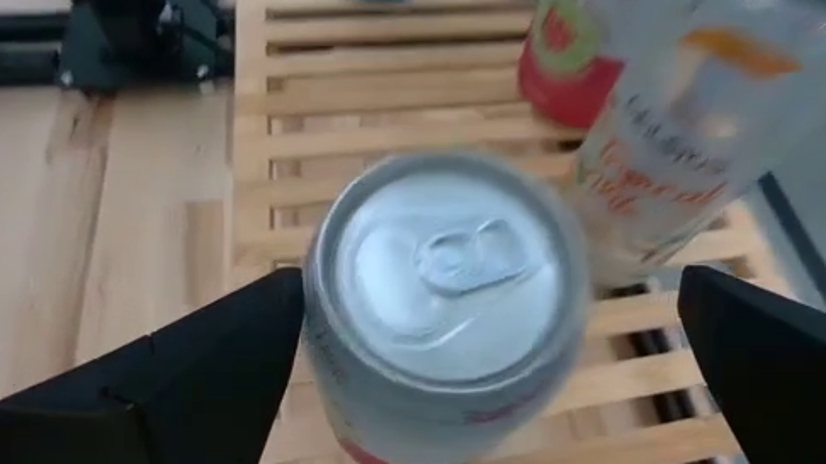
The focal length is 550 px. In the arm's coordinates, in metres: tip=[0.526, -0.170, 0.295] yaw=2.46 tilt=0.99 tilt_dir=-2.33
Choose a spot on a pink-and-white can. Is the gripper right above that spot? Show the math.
Pink-and-white can: pixel (449, 315)
Where the gripper would land: (498, 284)
Error right in the picture ≈ -0.009 m
Error up in the picture ≈ -0.008 m
Picture right, in the arm's axes = (cos(yaw), sin(yaw)) = (cos(2.46), sin(2.46)) = (-0.777, 0.630)
Picture up, in the arm's axes = (-sin(yaw), cos(yaw)) = (-0.630, -0.777)
Move = error right · picture right + error up · picture up = -0.009 · (-0.777, 0.630) + (-0.008) · (-0.630, -0.777) = (0.012, 0.001) m
Target = tip + move = (0.526, -0.170) + (0.012, 0.001) = (0.538, -0.169) m
Length of the move = √(0.012² + 0.001²) = 0.012 m
Lined up (within 0.02 m)? 0.012 < 0.02, so yes
